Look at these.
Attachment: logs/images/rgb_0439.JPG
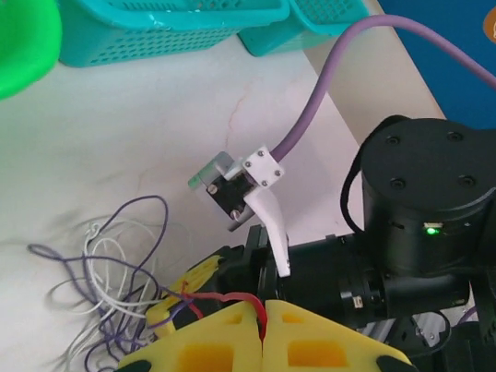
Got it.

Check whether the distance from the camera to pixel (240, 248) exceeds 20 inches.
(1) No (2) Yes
1
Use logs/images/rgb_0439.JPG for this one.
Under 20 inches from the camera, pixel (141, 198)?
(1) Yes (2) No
1
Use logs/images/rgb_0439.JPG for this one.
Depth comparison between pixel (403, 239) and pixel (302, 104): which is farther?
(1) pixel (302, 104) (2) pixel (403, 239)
1
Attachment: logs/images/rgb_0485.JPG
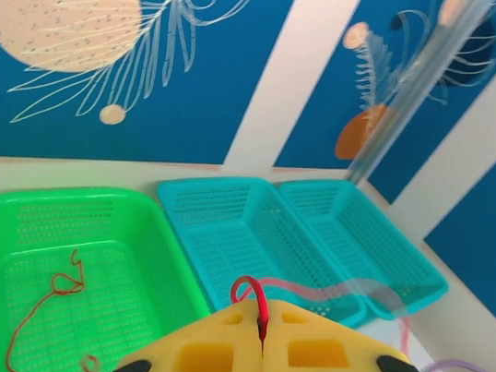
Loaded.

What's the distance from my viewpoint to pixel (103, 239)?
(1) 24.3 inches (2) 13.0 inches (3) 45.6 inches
1
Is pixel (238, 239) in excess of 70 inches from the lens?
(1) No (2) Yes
1
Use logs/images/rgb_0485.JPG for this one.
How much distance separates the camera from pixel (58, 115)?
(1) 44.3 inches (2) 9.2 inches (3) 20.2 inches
3
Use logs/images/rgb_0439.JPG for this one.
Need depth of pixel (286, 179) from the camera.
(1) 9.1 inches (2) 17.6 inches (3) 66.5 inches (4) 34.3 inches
2
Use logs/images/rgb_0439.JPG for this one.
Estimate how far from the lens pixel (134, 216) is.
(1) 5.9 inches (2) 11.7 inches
2
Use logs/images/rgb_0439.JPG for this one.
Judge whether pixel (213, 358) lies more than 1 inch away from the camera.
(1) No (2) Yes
2
